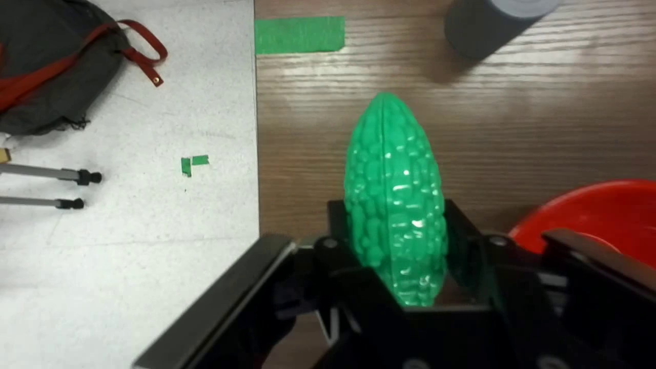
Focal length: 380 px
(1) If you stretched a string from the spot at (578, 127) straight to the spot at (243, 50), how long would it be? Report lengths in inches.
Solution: Just about 34.5 in.
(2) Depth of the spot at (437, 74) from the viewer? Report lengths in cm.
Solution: 25.4 cm or so.
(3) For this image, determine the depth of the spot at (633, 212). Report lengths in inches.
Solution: About 8.7 in from the camera.
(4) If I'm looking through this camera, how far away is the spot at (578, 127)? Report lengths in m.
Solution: 0.251 m or so.
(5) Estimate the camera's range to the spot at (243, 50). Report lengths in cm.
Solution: The depth is 97.4 cm.
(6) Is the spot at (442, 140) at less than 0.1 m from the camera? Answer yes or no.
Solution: No
